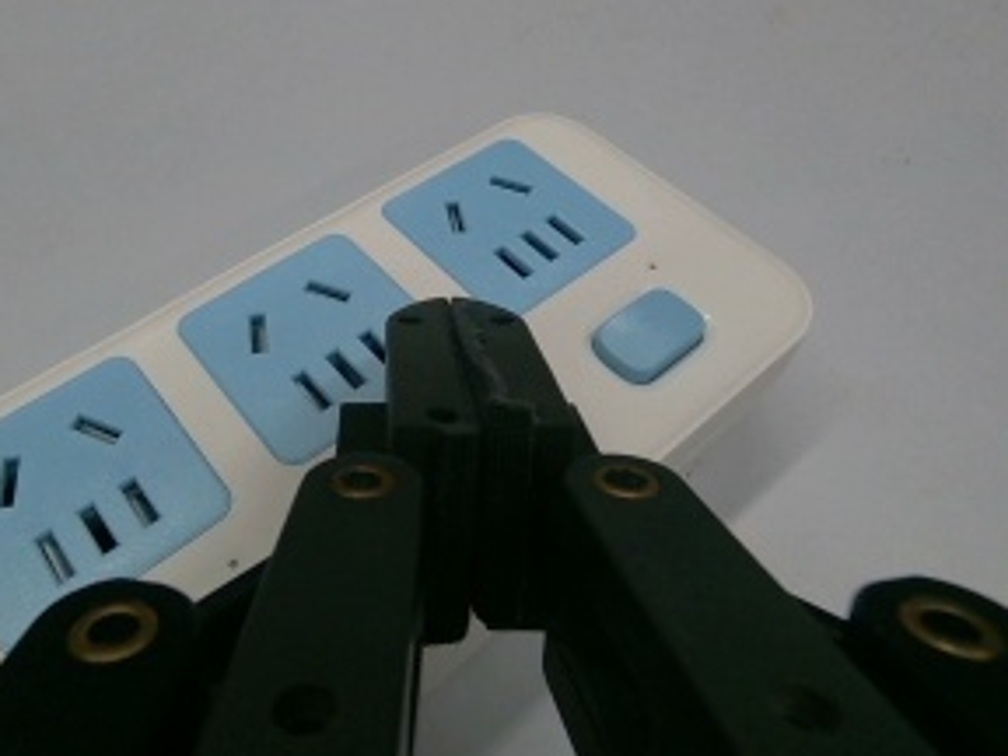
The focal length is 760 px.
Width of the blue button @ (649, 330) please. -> Just about 12 mm.
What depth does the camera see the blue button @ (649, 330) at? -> 120 mm.
